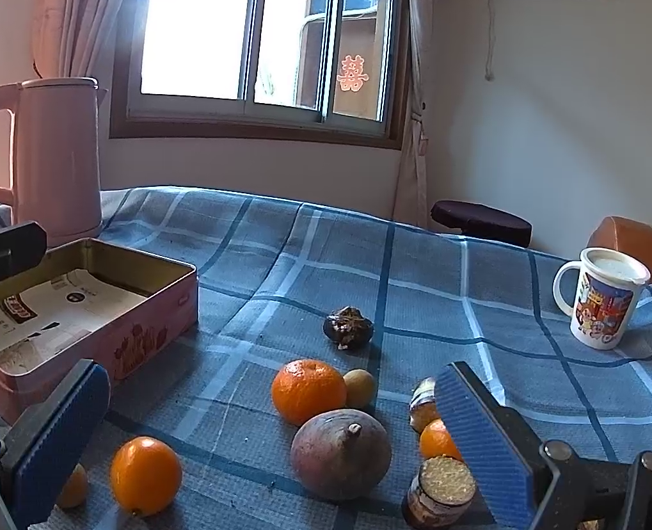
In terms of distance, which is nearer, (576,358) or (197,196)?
(576,358)

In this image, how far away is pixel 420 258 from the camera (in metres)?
0.50

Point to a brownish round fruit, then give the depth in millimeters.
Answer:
[341,456], 168 millimeters

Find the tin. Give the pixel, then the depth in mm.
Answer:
(152, 328), 269 mm

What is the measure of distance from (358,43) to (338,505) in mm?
2373

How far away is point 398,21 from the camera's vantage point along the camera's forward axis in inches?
83.57

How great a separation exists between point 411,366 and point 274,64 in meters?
1.69

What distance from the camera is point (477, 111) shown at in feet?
7.75

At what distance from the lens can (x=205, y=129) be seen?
1365 mm

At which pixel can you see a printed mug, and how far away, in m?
[600,299], 0.366 m

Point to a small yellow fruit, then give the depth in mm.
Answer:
(360,388), 255 mm

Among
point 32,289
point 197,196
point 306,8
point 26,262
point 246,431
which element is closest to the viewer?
point 26,262

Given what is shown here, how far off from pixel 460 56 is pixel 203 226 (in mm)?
2524

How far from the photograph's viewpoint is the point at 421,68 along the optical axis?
7.238 ft

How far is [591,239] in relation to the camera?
5.318 ft

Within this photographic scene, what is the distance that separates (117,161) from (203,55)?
1.899 ft

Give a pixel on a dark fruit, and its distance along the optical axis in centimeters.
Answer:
[349, 328], 32.4 centimeters

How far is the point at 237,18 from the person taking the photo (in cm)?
140.1

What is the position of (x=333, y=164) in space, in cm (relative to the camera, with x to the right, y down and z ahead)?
(4.3, -51.8, 200.3)

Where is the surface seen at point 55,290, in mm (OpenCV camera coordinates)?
(-262, 28, 318)

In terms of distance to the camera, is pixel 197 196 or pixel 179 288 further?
pixel 197 196

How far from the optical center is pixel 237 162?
1.54 m
